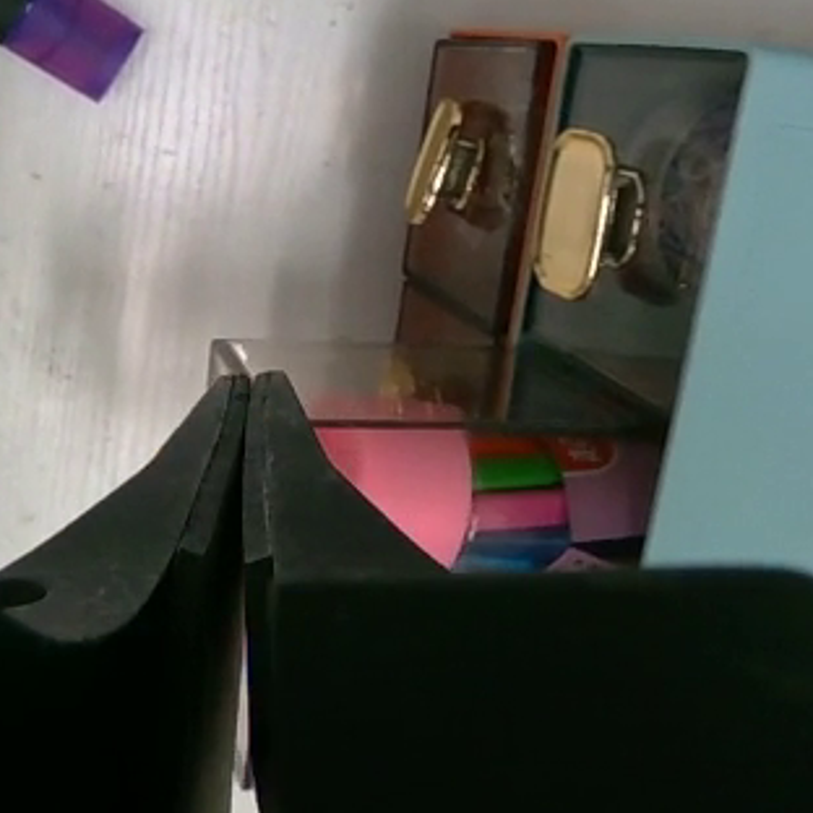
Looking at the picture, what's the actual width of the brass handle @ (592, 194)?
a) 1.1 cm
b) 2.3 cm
b)
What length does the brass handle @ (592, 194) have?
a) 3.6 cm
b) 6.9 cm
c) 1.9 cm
a)
